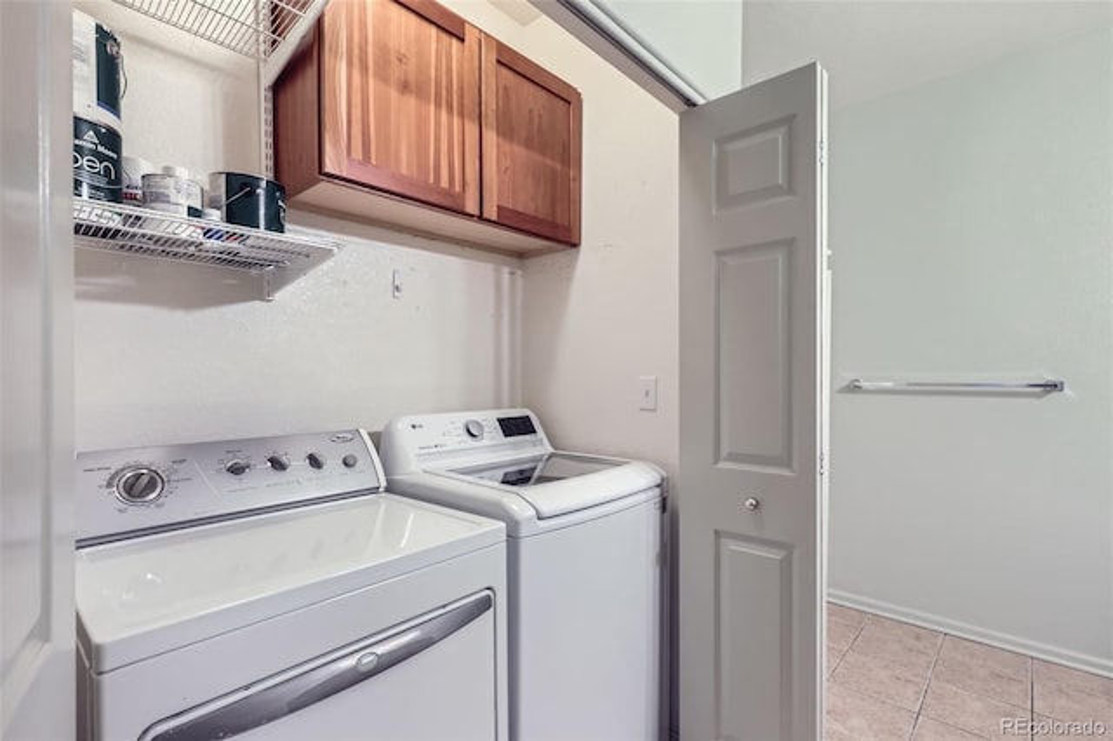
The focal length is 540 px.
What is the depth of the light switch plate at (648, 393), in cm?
177.3
